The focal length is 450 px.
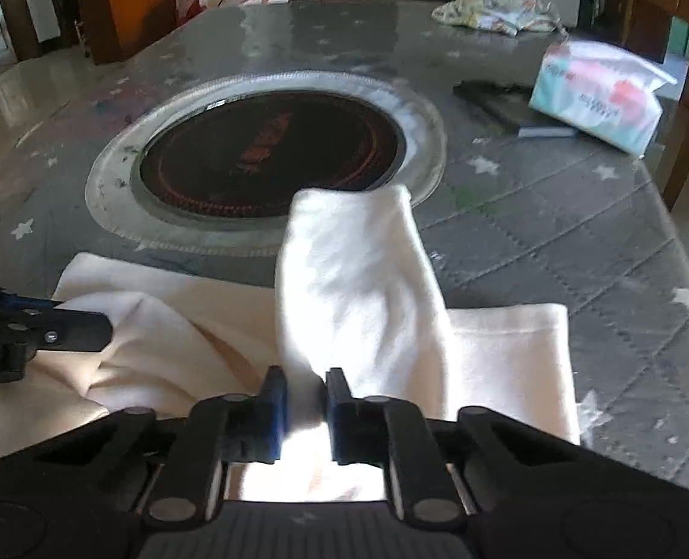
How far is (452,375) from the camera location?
0.179 m

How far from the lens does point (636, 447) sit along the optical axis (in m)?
0.170

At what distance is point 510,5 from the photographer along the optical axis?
629 mm

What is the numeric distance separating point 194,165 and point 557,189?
0.289 metres

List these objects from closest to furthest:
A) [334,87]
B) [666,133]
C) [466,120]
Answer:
[466,120] → [334,87] → [666,133]

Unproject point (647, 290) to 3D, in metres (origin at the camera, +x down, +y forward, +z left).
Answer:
(0.008, 0.236, -0.192)

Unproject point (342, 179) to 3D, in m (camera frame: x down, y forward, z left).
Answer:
(-0.073, 0.322, 0.001)

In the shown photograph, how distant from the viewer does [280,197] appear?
31.0 cm

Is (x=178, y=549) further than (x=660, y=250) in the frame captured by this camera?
No

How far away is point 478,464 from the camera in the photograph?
70mm

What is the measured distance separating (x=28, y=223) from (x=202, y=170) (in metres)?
0.158

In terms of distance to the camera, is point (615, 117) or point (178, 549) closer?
point (178, 549)

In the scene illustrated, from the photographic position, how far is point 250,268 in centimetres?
25.9

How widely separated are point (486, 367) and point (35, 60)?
4857 millimetres

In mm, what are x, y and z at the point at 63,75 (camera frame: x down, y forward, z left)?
(-1586, 2693, 2137)

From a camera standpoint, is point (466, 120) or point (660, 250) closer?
point (660, 250)

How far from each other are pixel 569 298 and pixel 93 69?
3.502 meters

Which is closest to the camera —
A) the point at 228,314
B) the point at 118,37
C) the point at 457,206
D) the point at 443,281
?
the point at 228,314

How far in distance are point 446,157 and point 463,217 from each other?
0.074 m

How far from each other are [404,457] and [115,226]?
29.0 centimetres

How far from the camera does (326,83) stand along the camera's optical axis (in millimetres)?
453

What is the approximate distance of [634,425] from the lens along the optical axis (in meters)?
0.178

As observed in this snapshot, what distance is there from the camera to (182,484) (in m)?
0.060
